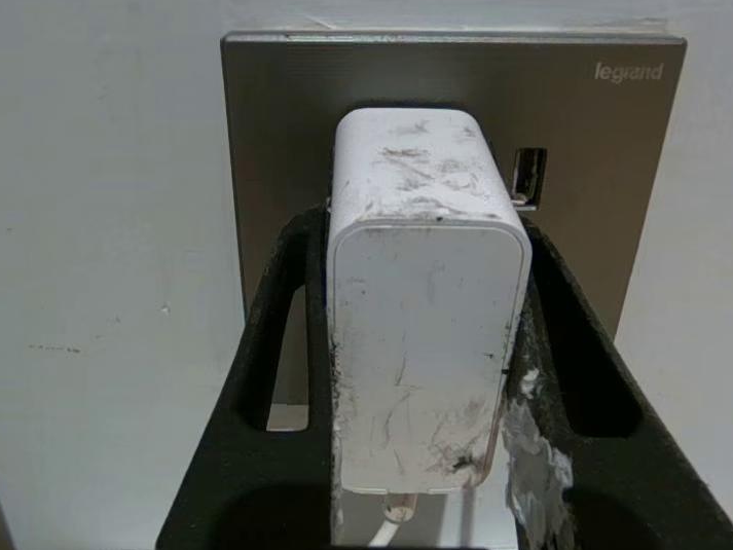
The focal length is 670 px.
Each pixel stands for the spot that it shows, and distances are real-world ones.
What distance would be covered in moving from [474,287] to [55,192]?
9.9 cm

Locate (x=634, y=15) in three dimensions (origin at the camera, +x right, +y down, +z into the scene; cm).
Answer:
(5.1, -5.0, 12.7)

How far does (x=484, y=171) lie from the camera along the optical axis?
0.101m

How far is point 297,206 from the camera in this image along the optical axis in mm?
136

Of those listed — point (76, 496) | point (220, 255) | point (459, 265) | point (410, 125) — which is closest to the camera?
point (459, 265)

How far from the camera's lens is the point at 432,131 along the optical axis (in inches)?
4.41

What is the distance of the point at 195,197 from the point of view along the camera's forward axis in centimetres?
14.4

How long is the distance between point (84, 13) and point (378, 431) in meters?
0.096

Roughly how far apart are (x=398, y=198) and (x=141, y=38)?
7.0 centimetres

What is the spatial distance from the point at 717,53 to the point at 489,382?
3.28 inches

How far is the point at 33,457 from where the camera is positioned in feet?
0.588

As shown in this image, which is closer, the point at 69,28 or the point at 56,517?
the point at 69,28

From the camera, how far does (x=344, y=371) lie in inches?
3.93

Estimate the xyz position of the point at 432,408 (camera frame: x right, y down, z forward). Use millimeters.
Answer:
(10, 21, 105)

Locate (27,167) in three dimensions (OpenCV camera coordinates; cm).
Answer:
(-7.3, -2.3, 14.0)

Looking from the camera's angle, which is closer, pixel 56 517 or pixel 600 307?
pixel 600 307

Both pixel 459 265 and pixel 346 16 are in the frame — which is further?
pixel 346 16

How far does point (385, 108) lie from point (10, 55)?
0.075 metres

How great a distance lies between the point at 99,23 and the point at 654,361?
5.78 inches

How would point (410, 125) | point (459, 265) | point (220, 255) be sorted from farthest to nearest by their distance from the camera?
point (220, 255) > point (410, 125) > point (459, 265)

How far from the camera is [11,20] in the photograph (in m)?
0.126

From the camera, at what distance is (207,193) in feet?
0.469

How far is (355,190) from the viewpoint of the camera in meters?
0.095
